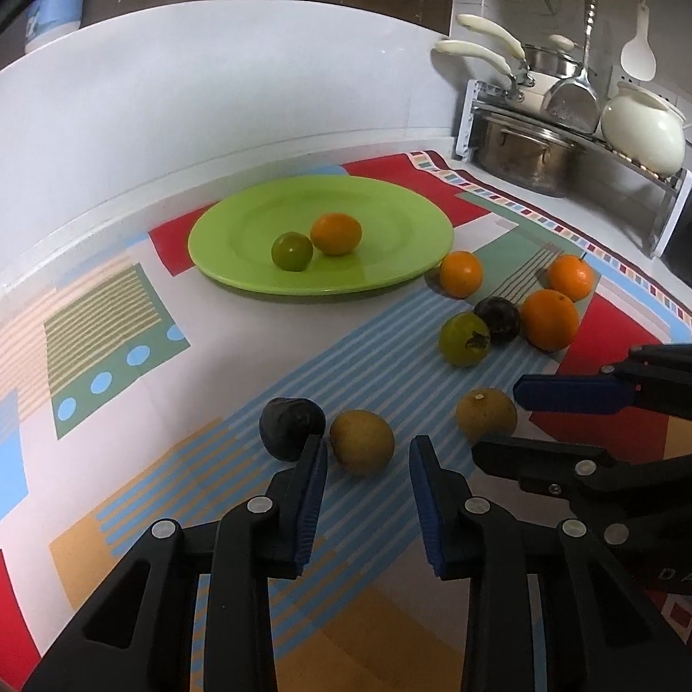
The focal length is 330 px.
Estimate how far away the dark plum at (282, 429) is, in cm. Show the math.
Physical size ≈ 2.7 cm
Edges: (258, 429), (324, 430)
Size in the image = √((324 - 258)² + (430 - 429)²) = 66 px
Distance = focal length · physical size / size in the image = 330 · 2.7 / 66 = 13.5 cm
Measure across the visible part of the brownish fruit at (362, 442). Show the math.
Physical size ≈ 2.7 cm
Edges: (362, 409), (362, 476)
Size in the image = 476 - 409 = 67 px
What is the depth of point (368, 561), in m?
0.11
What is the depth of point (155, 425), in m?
0.14
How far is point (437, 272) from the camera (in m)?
0.24
